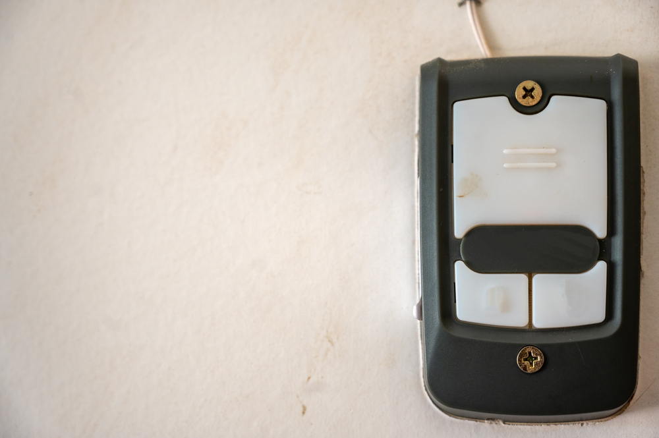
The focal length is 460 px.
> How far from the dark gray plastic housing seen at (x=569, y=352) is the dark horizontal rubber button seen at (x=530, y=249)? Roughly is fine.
about 34 mm
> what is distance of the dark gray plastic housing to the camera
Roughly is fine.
about 139 mm
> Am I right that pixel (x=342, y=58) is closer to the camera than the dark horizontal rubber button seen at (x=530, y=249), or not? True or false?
false
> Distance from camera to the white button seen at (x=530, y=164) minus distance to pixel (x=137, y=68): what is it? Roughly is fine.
about -31 mm
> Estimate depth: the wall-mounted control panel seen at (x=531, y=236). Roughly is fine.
about 138 mm
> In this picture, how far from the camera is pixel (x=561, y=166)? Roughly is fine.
about 138 mm
